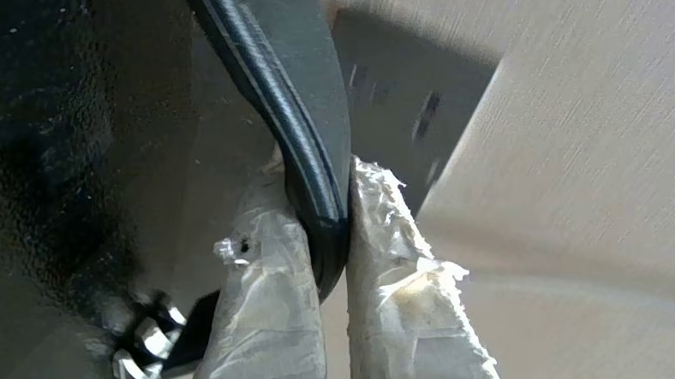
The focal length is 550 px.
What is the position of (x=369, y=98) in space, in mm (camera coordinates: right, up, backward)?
(19, 56, -347)

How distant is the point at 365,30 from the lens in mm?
325

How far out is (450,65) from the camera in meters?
0.322

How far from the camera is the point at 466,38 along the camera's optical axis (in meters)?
0.312

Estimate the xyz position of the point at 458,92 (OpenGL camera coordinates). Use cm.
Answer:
(6.9, 5.6, -33.0)

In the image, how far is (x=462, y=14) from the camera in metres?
0.306

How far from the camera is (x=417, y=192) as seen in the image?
0.374 m

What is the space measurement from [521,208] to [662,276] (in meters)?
0.092

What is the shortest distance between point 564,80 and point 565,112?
0.73 inches

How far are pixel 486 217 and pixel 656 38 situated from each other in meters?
0.136

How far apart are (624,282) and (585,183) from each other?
3.00 inches

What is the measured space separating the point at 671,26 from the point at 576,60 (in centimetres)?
4.2

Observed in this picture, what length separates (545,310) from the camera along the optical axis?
0.397m

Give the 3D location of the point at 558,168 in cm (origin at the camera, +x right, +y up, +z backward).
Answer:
(12.8, 1.2, -33.9)

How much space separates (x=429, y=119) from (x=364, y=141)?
45 mm

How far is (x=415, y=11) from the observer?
0.311 meters

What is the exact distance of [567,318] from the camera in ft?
1.294

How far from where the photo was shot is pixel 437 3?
1.003 ft
